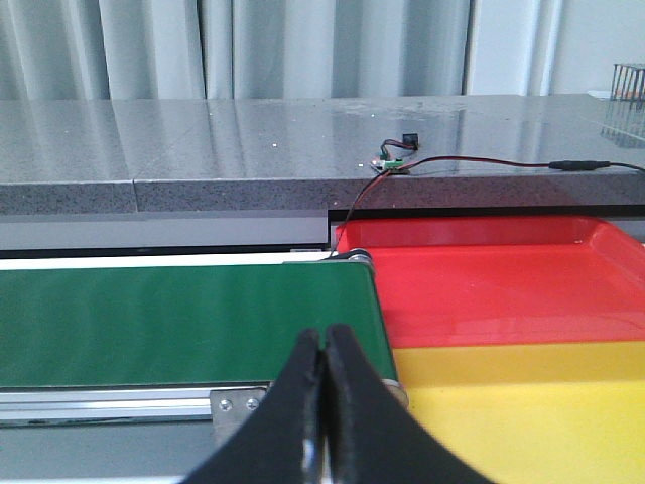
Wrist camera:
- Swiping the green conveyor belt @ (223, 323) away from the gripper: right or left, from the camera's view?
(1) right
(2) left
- 2
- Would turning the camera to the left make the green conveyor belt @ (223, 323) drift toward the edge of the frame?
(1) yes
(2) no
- 2
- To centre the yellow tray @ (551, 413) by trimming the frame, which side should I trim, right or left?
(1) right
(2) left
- 2
